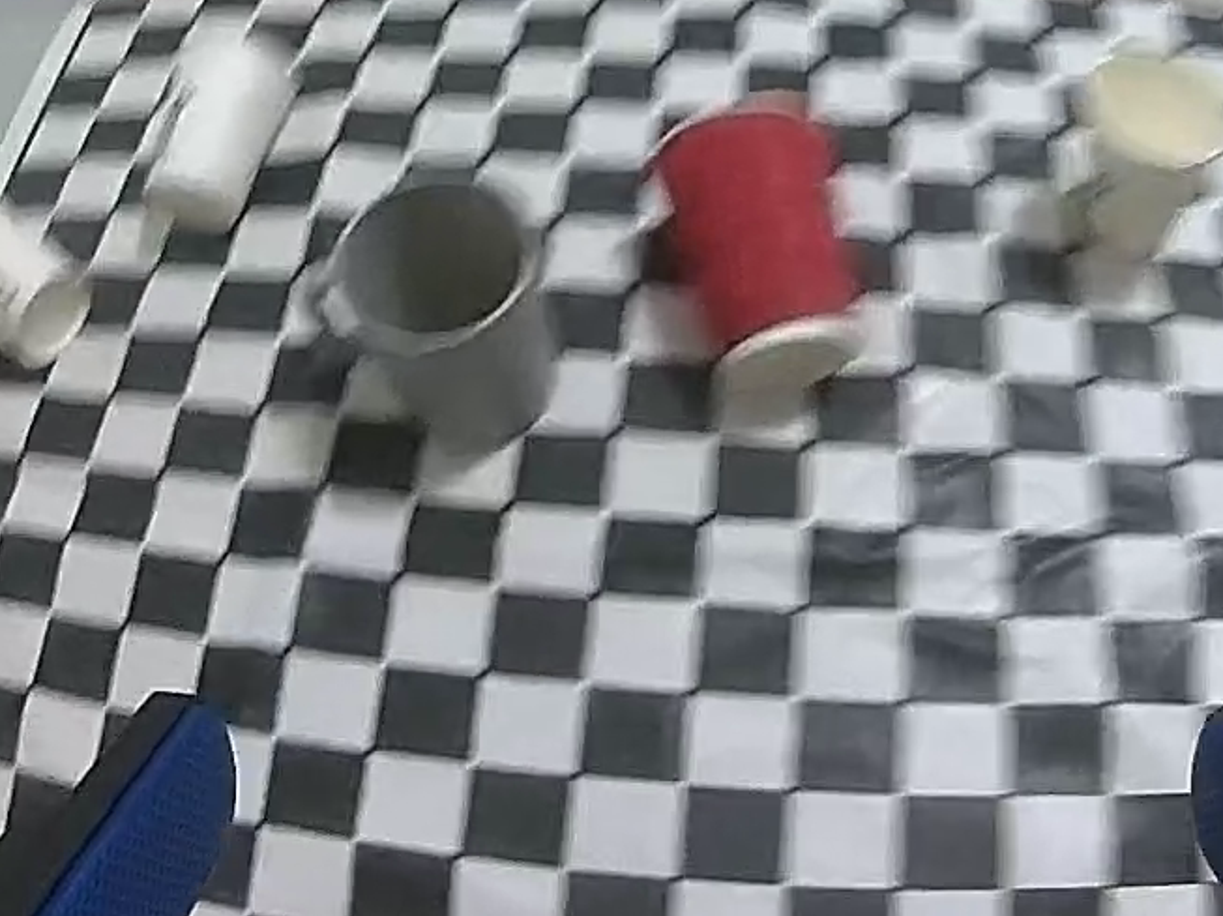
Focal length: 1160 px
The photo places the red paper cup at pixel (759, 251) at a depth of 49.3 cm.
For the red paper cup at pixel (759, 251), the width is 7.7 cm.
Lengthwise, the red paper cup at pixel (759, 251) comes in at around 14.4 cm.
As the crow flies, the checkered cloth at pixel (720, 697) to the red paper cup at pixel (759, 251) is 18.9 cm.
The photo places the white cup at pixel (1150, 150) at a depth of 49.6 cm.
